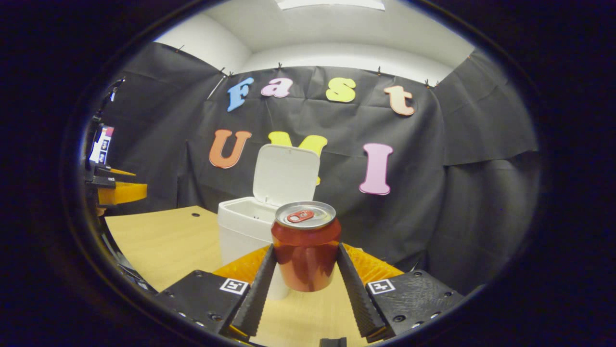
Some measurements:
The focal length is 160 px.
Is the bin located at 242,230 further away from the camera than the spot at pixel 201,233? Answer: No.
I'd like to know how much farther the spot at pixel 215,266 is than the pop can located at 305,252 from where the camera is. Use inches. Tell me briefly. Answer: 11.0 in farther.
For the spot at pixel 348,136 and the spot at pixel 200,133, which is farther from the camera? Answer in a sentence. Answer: The spot at pixel 200,133 sits farther back.
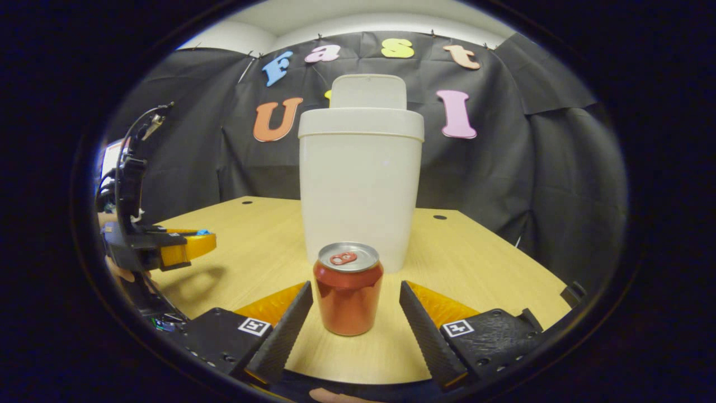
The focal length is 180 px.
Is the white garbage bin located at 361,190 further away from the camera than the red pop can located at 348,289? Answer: Yes.
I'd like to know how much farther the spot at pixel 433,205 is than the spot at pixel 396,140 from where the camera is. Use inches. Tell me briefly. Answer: 21.8 in farther.
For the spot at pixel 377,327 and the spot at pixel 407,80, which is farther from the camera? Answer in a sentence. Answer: The spot at pixel 407,80 sits farther back.
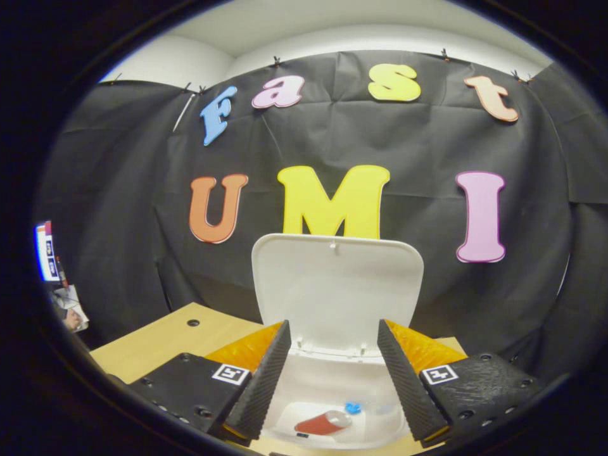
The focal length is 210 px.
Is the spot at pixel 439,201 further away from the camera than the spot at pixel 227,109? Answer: No.
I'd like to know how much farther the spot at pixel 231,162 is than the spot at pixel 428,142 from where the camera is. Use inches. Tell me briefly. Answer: 10.1 in farther.
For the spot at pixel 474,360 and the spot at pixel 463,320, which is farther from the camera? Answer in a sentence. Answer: The spot at pixel 463,320 sits farther back.
